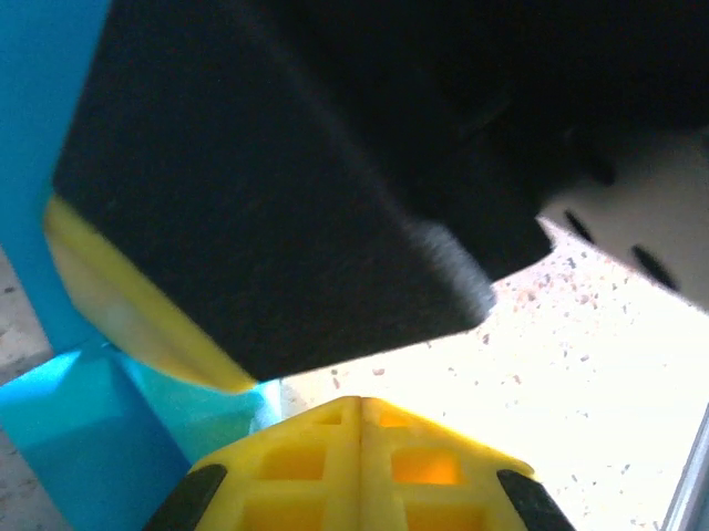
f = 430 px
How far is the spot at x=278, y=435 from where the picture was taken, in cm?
approximately 7.3 cm
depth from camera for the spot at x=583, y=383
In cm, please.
approximately 13.8 cm
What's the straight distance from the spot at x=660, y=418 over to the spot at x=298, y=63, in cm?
approximately 17.1 cm
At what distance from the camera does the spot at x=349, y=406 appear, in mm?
approximately 85 mm
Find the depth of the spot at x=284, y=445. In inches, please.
approximately 2.8 in
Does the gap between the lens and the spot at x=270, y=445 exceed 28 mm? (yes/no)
yes
